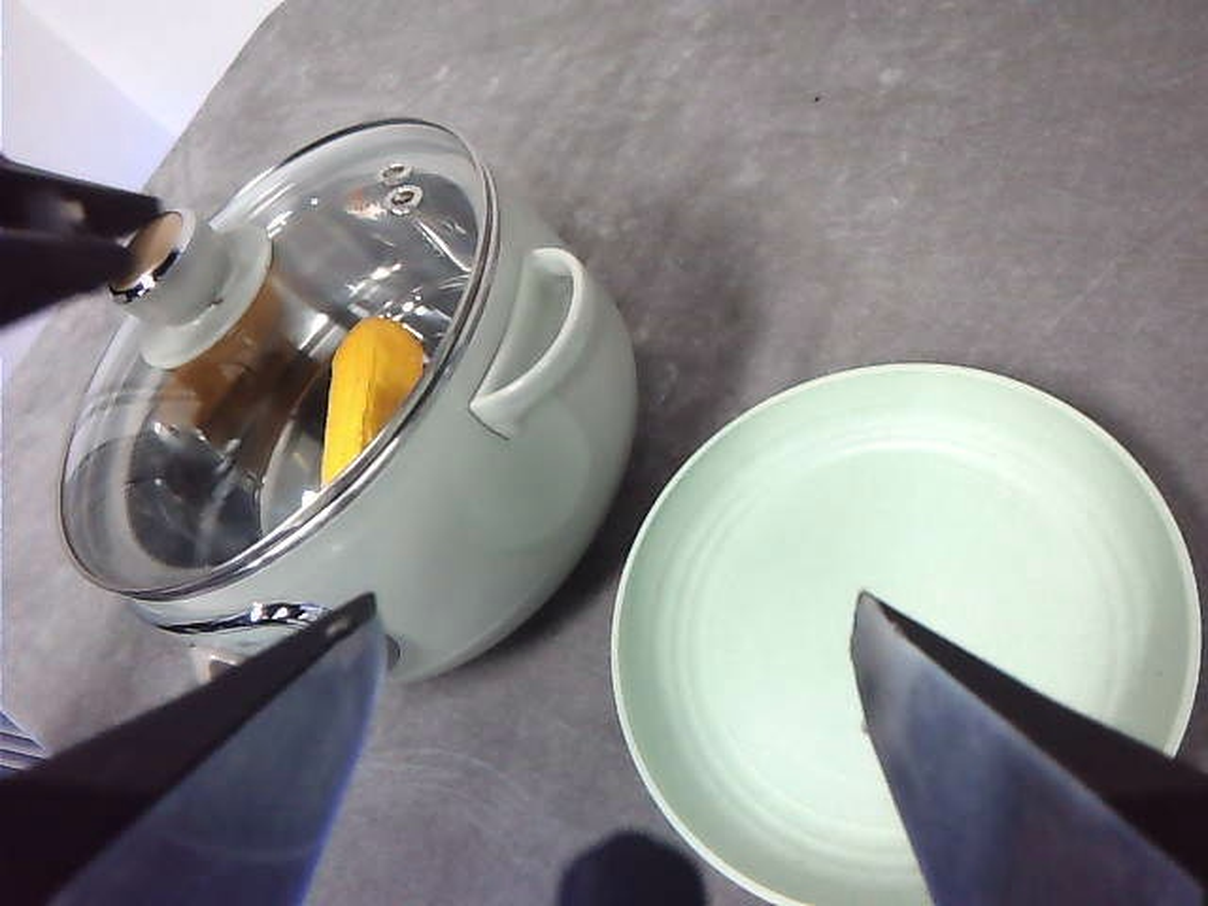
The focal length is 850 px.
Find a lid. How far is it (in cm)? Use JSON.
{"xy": [285, 338], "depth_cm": 44.6}
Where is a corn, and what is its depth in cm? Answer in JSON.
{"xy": [369, 393], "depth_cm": 40.4}
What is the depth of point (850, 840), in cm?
28.7
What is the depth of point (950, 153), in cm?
41.3
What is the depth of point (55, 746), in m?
0.542
